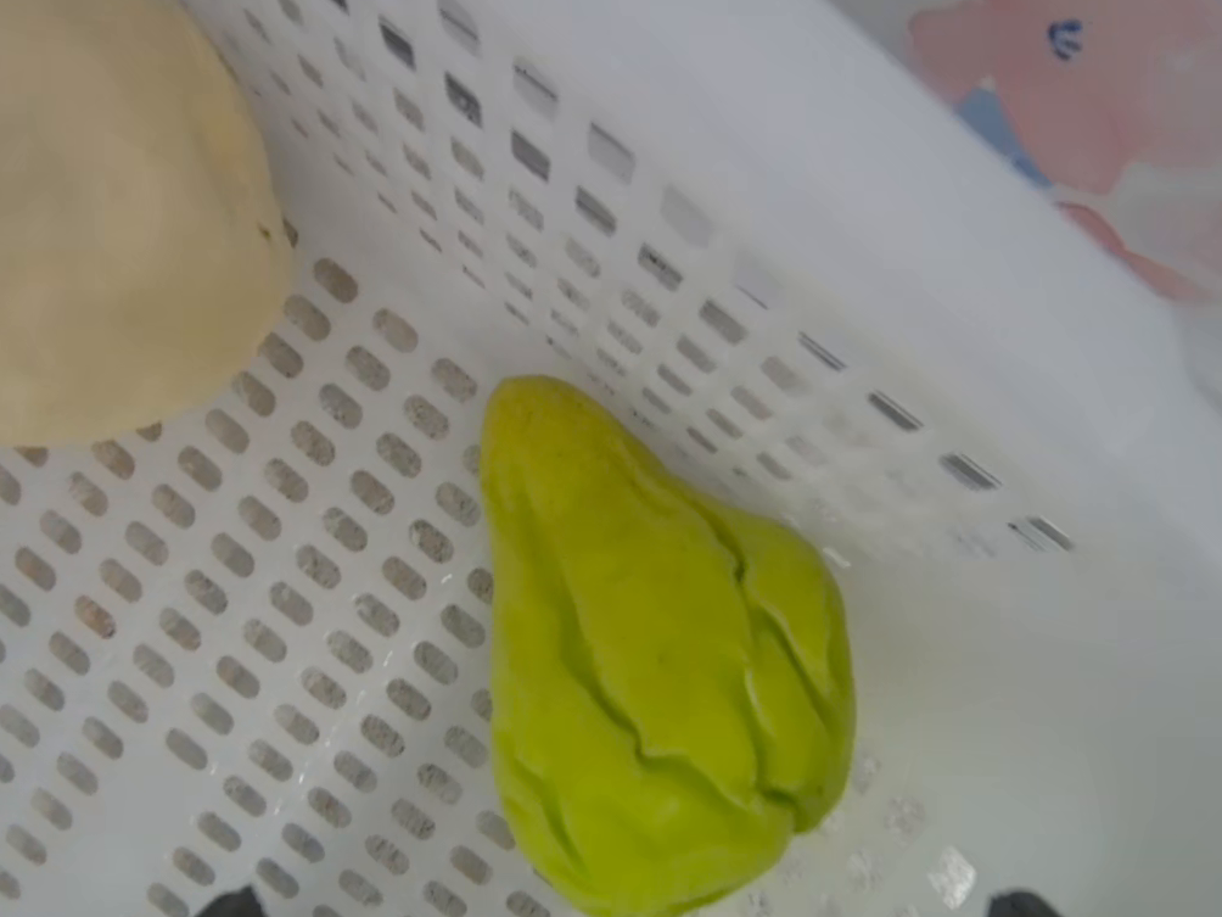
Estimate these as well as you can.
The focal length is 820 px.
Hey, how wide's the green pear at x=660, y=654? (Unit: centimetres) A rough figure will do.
Just about 6 cm.

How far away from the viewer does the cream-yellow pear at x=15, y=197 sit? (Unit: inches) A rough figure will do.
About 5 in.

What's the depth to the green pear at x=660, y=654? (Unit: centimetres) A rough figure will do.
About 13 cm.

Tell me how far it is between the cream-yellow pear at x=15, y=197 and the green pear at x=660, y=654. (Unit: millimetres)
Straight line: 113 mm.

